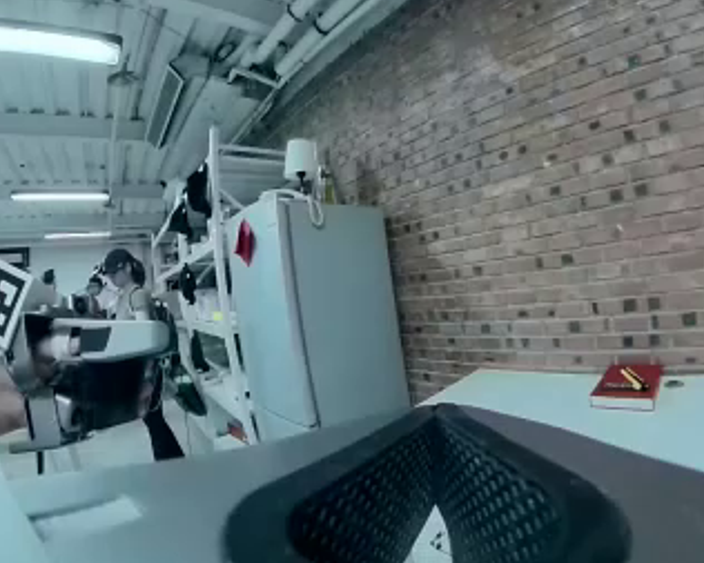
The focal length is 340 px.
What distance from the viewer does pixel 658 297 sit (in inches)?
28.89

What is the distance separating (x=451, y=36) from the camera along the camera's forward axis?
1181 millimetres

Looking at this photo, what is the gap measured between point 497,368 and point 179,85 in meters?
2.551

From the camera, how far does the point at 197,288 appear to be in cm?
221.4

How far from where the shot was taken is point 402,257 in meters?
1.576

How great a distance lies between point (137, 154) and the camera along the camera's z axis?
131.90 inches

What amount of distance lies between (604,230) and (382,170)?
1.081 m

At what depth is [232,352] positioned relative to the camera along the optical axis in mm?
1614

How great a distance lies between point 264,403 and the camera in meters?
1.509

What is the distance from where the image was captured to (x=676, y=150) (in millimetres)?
622

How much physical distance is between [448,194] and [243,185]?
43.85 inches

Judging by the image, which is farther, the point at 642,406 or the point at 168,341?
the point at 642,406

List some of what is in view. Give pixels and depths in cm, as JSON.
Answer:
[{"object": "book", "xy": [618, 399], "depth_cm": 67.5}]

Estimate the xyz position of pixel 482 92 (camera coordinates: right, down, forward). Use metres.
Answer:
(0.477, -0.740, 1.113)

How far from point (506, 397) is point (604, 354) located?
0.359 meters

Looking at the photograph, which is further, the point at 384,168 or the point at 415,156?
the point at 384,168

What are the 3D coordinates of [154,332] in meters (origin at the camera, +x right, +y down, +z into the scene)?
(-0.168, 0.044, 0.283)

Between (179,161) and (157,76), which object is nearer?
(157,76)
